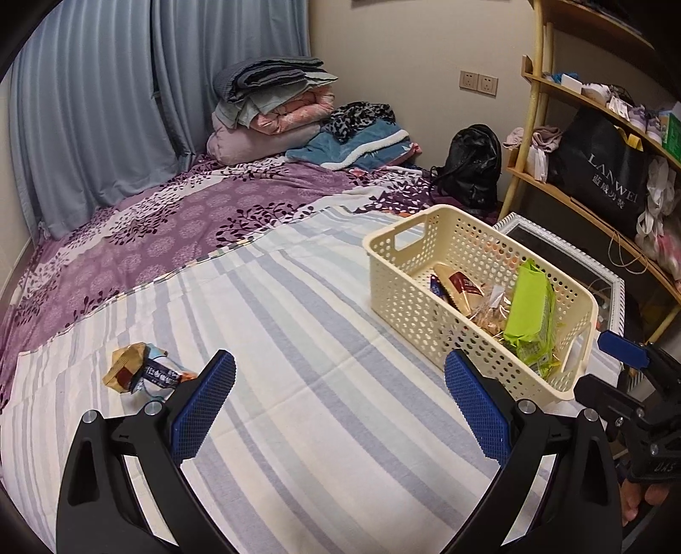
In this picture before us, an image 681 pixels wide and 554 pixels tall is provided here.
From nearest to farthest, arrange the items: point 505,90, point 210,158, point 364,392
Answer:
point 364,392 → point 505,90 → point 210,158

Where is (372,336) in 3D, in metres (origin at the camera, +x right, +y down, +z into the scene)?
(0.044, 0.072, 0.324)

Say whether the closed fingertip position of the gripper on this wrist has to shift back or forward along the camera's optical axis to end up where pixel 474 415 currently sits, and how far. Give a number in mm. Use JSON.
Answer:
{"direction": "back", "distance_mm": 55}

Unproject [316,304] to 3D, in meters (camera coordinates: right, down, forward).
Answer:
(-0.030, 0.036, 0.375)

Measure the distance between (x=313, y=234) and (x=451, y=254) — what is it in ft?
1.172

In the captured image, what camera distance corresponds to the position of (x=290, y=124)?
110.5 centimetres

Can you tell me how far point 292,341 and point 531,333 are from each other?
275 mm

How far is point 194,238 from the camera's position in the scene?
0.676m

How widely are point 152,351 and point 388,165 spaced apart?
112.4 cm

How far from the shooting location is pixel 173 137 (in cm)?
100.1

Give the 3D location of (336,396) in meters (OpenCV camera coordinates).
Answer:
(-0.001, 0.127, 0.265)

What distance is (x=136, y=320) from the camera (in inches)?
16.35

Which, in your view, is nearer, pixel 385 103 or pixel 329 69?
pixel 385 103

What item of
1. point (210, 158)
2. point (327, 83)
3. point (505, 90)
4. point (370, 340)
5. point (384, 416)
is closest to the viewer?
point (384, 416)

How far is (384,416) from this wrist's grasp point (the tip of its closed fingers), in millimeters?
165

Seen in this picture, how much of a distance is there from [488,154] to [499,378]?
81.8 centimetres

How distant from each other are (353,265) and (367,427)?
271 millimetres

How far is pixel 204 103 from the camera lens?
1.081 metres

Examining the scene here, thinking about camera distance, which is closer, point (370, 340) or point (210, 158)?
point (370, 340)

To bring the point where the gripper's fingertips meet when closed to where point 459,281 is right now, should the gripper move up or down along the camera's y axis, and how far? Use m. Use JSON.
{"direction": "up", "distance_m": 0.032}

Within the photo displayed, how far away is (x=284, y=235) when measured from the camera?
65.7 cm

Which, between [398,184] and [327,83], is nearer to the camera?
[398,184]

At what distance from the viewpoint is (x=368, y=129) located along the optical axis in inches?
43.02

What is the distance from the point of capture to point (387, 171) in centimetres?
107.7

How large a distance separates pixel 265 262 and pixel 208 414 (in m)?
0.421

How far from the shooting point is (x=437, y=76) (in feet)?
2.754

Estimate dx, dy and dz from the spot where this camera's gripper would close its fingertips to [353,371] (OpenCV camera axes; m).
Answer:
(0.018, 0.071, 0.157)
